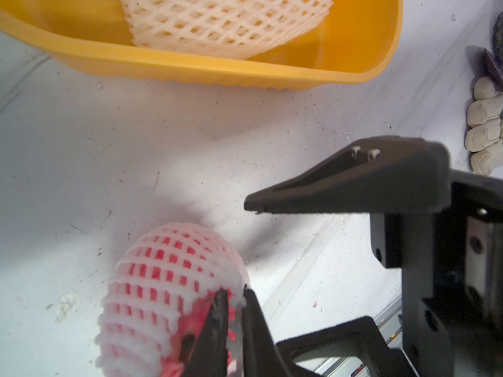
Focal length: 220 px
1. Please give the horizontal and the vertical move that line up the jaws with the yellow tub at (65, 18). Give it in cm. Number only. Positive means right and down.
[-10.2, -10.7]
